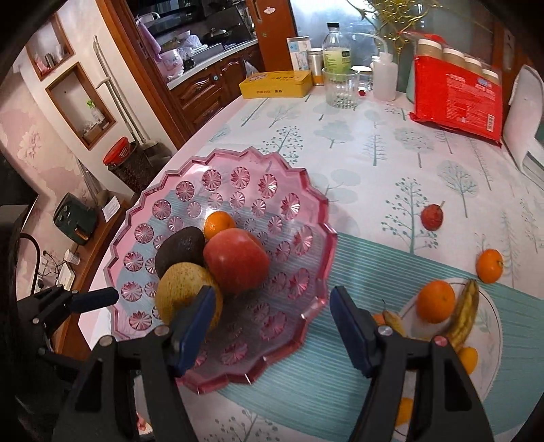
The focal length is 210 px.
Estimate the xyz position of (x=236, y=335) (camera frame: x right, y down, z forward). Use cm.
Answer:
(-3.4, 9.5, 17.7)

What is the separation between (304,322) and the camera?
138mm

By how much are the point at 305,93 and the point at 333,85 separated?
0.354 ft

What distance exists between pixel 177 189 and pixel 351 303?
26.5 centimetres

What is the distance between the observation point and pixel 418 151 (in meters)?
0.280

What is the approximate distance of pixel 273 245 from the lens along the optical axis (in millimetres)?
229

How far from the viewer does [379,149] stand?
0.296 metres

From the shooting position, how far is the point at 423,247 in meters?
0.206

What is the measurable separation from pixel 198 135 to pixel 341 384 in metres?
0.532

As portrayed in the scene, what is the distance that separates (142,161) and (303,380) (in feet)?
4.442

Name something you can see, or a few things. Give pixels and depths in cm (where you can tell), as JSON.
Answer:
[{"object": "pink scalloped tray", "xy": [316, 218], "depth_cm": 18.2}, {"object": "round table", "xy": [367, 150], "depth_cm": 30.1}, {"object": "white plate", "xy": [490, 326]}, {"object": "loose tangerine", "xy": [489, 266]}, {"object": "red packet", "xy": [456, 99]}, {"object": "yellow tin", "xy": [275, 83], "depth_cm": 42.3}]

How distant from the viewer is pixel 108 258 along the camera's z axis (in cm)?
30.7

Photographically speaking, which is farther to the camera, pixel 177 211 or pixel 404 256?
pixel 177 211

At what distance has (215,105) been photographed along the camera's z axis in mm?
1278

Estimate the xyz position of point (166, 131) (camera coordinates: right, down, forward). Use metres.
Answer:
(-0.637, -0.619, 1.022)

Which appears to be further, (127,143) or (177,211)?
(127,143)

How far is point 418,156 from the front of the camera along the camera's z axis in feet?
0.904
